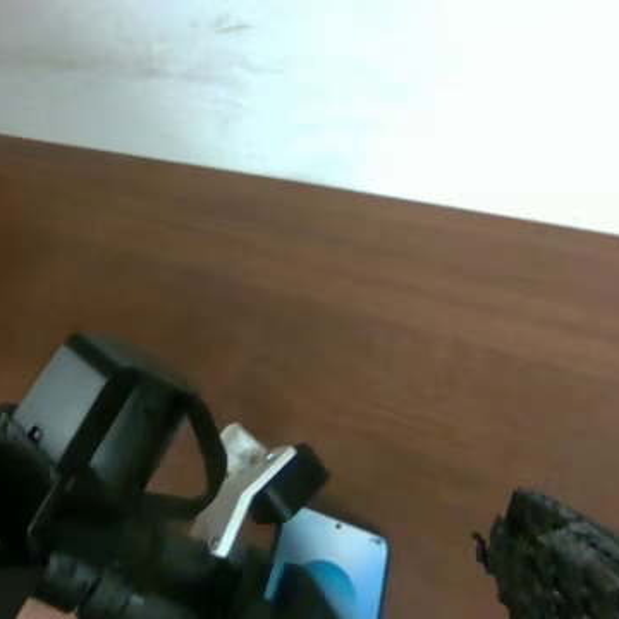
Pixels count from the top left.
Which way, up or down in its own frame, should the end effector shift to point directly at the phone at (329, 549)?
down
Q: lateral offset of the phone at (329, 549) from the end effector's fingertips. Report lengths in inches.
2.3 inches right
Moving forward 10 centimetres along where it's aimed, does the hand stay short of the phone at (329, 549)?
yes
